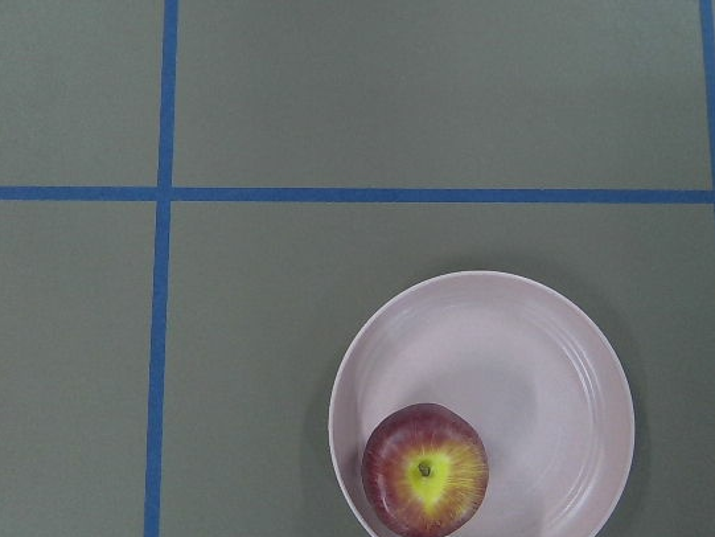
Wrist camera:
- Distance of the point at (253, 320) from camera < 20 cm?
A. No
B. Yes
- A. No
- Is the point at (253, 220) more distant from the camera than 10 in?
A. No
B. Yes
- B. Yes
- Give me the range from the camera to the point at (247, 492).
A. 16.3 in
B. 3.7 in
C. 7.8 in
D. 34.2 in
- A. 16.3 in
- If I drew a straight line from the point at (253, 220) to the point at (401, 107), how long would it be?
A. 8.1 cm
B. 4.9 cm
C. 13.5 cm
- C. 13.5 cm
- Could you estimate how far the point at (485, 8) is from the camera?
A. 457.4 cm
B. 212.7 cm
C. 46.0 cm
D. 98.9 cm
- C. 46.0 cm
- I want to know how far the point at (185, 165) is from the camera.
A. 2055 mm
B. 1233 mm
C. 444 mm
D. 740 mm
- C. 444 mm
